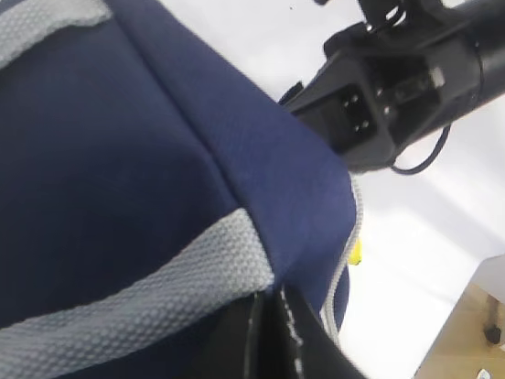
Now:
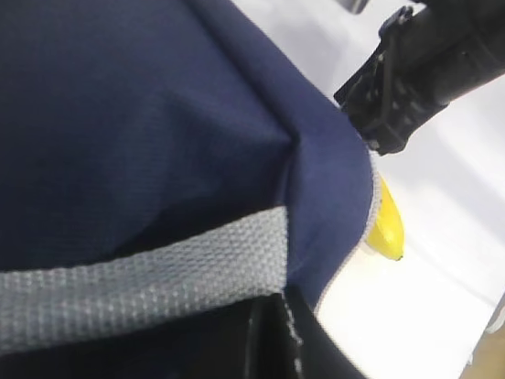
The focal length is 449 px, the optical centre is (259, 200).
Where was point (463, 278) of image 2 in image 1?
[423, 281]
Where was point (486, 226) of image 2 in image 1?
[444, 235]
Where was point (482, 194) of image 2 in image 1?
[440, 207]
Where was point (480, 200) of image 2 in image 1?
[438, 213]
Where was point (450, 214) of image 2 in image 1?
[409, 226]
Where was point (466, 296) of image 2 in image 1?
[426, 296]
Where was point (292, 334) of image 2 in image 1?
on the gripper
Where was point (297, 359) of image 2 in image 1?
on the gripper
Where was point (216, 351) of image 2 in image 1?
on the gripper
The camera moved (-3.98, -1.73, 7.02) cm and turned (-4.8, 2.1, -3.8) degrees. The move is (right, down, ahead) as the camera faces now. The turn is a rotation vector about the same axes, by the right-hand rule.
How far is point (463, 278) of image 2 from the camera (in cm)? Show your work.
Match in image 1: (423, 281)
Lens distortion: small
Corrected for the turn = (423, 281) rotated by (4.8, -2.1, 3.8) degrees = (398, 252)
Disparity in x = 398 - 463 = -65 px
Pixels from centre = 398 - 259 = 139 px
Depth = (focal length × move right - pixels from centre × move ahead) / disparity = (449 × (-3.98) - 139 × 7.02) / (-65) = (-1787.02 - 975.78) / (-65) = -2762.8 / (-65) = 42.5 cm
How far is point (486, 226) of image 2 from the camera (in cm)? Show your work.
Match in image 1: (444, 235)
Lens distortion: small
Corrected for the turn = (444, 235) rotated by (4.8, -2.1, 3.8) degrees = (423, 209)
Disparity in x = 423 - 486 = -63 px
Pixels from centre = 423 - 259 = 164 px
Depth = (focal length × move right - pixels from centre × move ahead) / disparity = (449 × (-3.98) - 164 × 7.02) / (-63) = (-1787.02 - 1151.28) / (-63) = -2938.3 / (-63) = 46.6 cm
